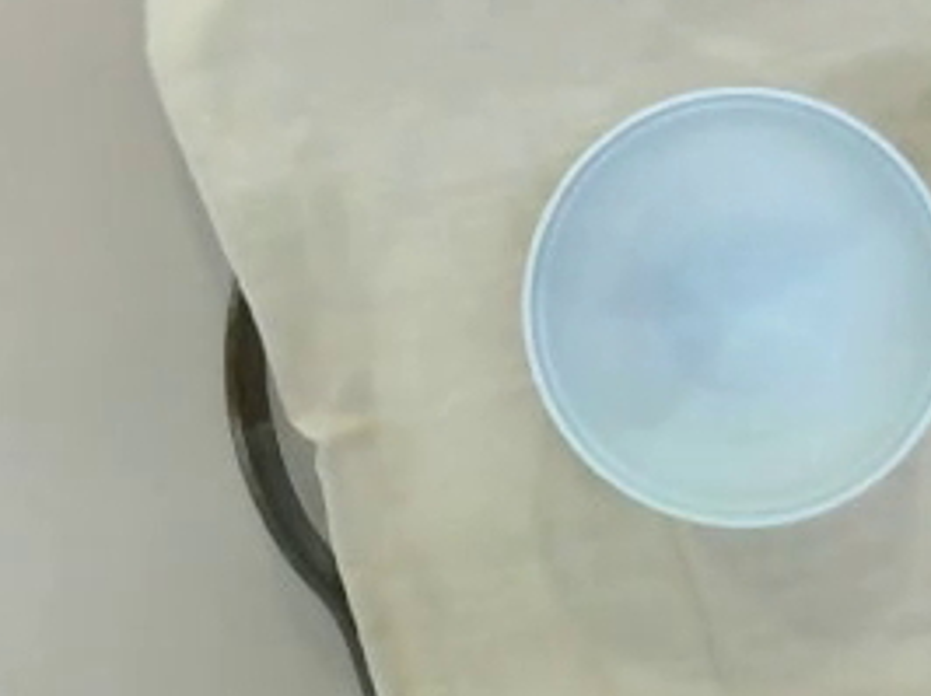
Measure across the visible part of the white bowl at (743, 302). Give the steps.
Real size ~ 11.9 cm
Edges: (644, 112), (838, 500)
Apparent size = sqrt((838 - 644)**2 + (500 - 112)**2) = 434 px
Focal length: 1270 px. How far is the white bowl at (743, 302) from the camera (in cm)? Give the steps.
Distance from the camera = focal length * real size / apparent size = 1270 * 11.9 / 434 = 34.8 cm
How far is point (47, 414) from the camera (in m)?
0.377
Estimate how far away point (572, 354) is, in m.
0.348
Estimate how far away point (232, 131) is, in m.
0.363
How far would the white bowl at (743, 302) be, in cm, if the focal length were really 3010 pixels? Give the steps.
Distance from the camera = focal length * real size / apparent size = 3010 * 11.9 / 434 = 82.5 cm
